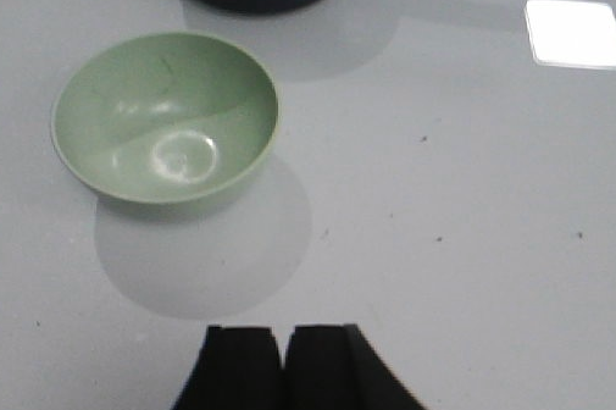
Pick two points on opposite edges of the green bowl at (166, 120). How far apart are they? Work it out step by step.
Real size: about 13.3 cm
Edges: (53, 118), (277, 118)
Apparent size = 277 - 53 = 224 px
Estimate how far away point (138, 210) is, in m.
0.343
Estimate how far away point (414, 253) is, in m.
0.369
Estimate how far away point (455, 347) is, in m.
0.338
